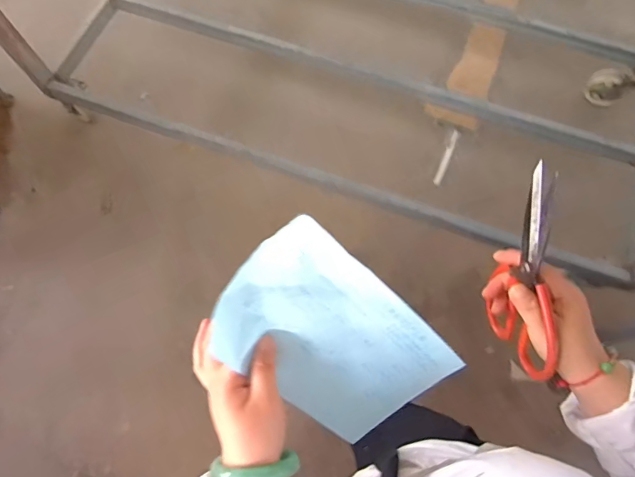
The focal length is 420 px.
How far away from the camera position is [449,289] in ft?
4.24

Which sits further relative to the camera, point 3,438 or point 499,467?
point 3,438

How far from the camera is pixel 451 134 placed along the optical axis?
1491mm

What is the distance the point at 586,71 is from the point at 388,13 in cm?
70.2

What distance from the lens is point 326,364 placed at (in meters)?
0.37

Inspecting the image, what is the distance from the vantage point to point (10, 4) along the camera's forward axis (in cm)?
165.4

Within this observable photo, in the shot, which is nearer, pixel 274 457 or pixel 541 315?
pixel 274 457

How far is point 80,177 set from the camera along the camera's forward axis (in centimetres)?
142.9

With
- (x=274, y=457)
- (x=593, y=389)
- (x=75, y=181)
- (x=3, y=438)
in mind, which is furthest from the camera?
(x=75, y=181)

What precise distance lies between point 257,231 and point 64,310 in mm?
662

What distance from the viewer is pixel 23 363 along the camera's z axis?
1259 mm

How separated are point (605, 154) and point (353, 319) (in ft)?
4.05

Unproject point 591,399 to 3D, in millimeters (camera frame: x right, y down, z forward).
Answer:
(239, 140, 363)

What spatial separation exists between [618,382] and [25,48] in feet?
5.03

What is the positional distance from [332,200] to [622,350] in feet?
3.37

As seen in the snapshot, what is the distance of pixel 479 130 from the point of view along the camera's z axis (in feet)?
4.61

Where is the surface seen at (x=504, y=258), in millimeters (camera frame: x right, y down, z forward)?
(177, 19, 395)

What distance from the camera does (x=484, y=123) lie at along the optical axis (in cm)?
136.9

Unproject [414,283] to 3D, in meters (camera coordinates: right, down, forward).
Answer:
(0.311, 0.142, 1.328)

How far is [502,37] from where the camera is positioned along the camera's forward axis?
1.47 metres

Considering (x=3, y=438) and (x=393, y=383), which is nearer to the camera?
(x=393, y=383)

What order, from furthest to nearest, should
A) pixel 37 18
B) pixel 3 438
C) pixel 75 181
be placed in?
1. pixel 37 18
2. pixel 75 181
3. pixel 3 438

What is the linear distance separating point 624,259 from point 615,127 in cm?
57.0
